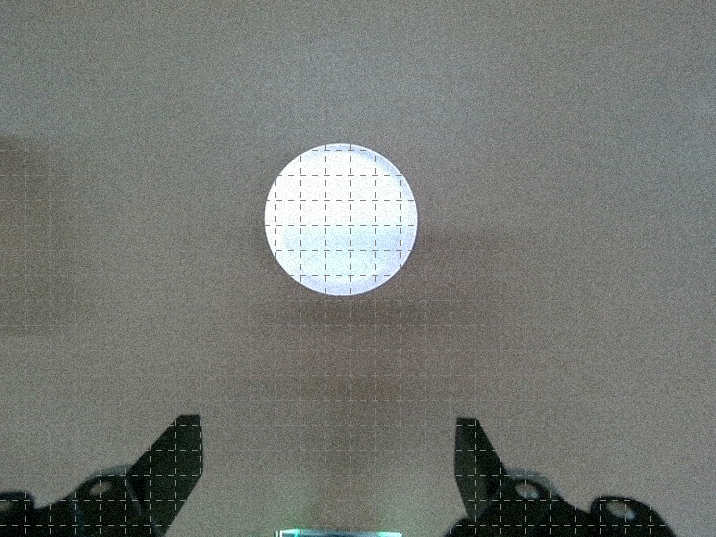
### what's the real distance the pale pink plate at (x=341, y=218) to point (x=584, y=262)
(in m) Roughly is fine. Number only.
0.32

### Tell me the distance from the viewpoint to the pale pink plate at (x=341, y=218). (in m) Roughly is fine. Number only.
0.54

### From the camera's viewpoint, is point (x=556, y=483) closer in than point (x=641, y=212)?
Nope.

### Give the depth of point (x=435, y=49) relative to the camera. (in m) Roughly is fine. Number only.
0.50

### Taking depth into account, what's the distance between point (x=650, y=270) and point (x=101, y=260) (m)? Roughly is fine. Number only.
0.71

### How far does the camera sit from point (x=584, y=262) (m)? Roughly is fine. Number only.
0.56

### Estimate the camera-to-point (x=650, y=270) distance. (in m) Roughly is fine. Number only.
0.56

